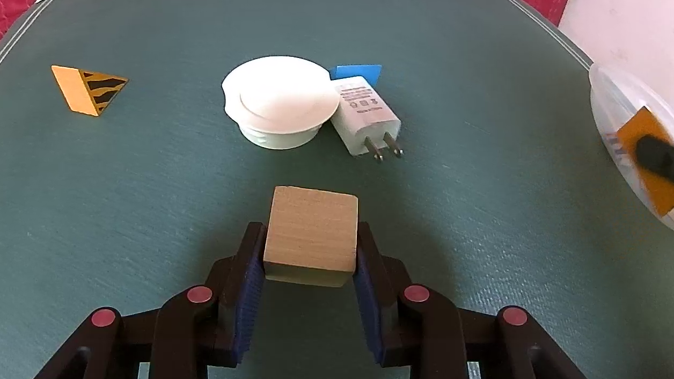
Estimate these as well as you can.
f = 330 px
[request] Given the location of the pale wooden cube located at (310, 246), what camera-frame translation (left/right, up/down, forward/back) would bring the white plug adapter located at (367, 124) to it? Give it in centimetres. Count right and up and forward as positive.
[reply] -2.9, -4.3, -6.5
[request] Quick one: the pale wooden cube located at (310, 246) narrower than 1cm? Answer yes or no.
[reply] No.
